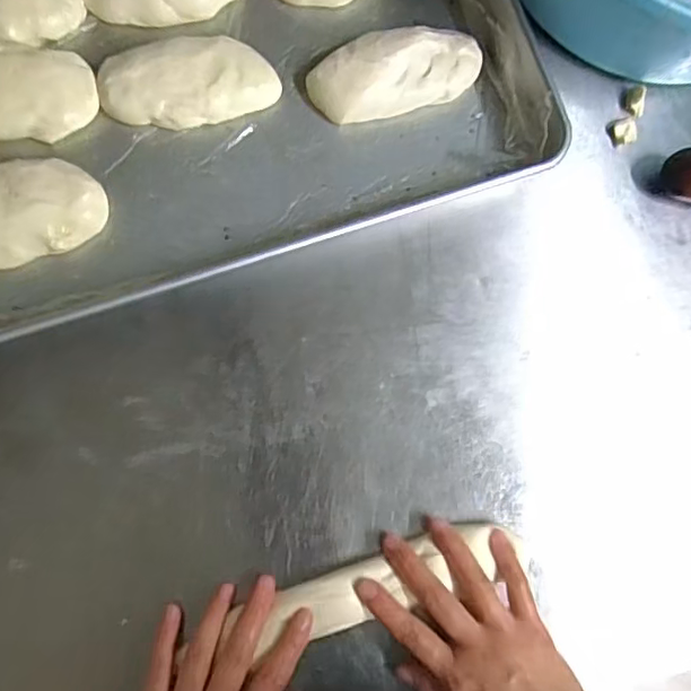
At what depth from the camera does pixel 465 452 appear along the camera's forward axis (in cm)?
47.9

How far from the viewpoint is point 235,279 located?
0.48m

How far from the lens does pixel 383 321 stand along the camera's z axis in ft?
1.60

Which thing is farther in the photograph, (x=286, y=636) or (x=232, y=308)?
(x=232, y=308)

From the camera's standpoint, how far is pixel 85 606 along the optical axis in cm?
44.8

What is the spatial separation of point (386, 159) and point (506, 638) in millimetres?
361

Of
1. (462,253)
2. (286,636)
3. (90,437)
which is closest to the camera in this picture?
(286,636)

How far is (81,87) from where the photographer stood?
1.568 ft

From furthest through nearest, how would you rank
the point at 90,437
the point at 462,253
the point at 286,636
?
the point at 462,253, the point at 90,437, the point at 286,636

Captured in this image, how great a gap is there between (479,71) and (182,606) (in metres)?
0.47

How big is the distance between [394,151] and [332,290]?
0.13 meters

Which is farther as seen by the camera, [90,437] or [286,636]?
[90,437]

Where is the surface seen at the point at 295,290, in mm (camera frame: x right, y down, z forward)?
(-38, -41, 479)

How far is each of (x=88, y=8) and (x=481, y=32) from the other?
0.31 m

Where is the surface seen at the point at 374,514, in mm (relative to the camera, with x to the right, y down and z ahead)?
(21, 123, 464)

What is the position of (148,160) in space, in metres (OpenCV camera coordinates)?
(-0.151, -0.141, 0.489)

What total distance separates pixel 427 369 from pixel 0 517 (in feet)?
1.08

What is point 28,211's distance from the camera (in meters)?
0.45

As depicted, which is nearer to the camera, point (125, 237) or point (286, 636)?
point (286, 636)

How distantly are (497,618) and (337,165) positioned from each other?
1.150 feet

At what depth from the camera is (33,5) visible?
0.47 meters

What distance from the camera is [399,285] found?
0.49m

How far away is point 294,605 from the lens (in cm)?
43.0
